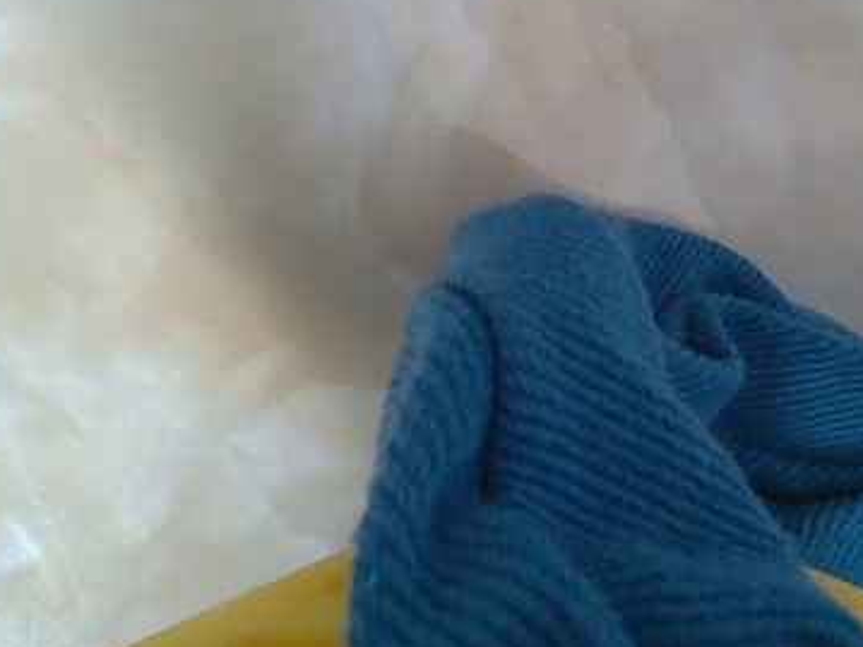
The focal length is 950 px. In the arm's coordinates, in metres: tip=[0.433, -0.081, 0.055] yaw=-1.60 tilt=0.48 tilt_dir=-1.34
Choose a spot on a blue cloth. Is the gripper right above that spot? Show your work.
Blue cloth: at (623, 434)
Spot straight below the gripper: (446, 413)
Error right in the picture ≈ -0.003 m
Error up in the picture ≈ 0.026 m (as if seen from straight overhead; perspective puts the point's pixel below the landing spot)
Picture right, in the arm's axes = (cos(yaw), sin(yaw)) = (cos(-1.60), sin(-1.60)) = (-0.029, -1.000)
Picture up, in the arm's axes = (-sin(yaw), cos(yaw)) = (1.000, -0.029)
Move = error right × picture right + error up × picture up = -0.003 × (-0.029, -1.000) + 0.026 × (1.000, -0.029) = (0.026, 0.002) m
New position = tip + move = (0.433, -0.081) + (0.026, 0.002) = (0.459, -0.079) m
Length of the move = √(0.026² + 0.002²) = 0.026 m
Lined up (within 0.02 m)? 0.026 ≥ 0.02, so no
